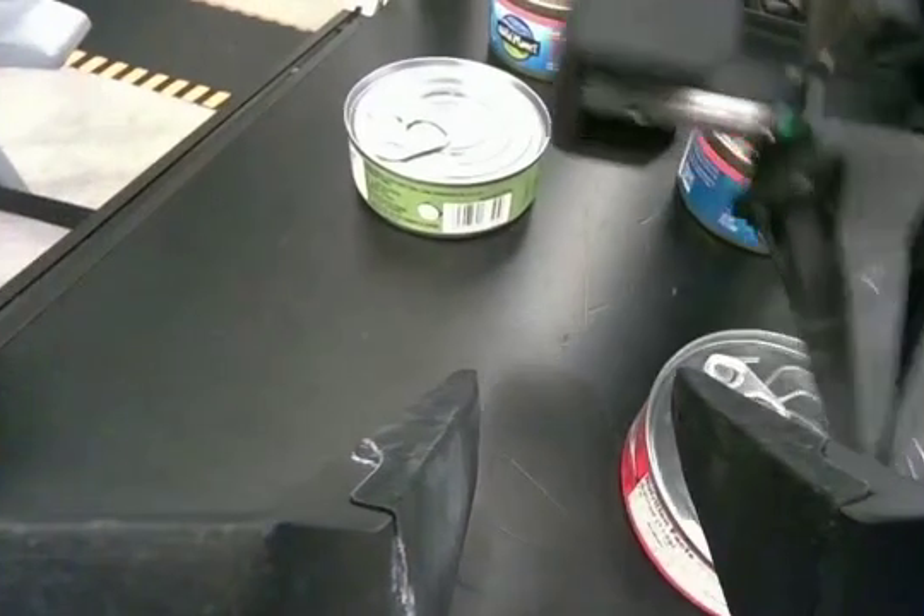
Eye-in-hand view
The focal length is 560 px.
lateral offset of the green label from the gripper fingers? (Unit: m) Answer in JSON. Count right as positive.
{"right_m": -0.053}

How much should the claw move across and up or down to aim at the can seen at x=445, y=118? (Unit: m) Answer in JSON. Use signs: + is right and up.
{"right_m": -0.049, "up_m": 0.046}

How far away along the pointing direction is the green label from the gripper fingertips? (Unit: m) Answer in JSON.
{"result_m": 0.123}

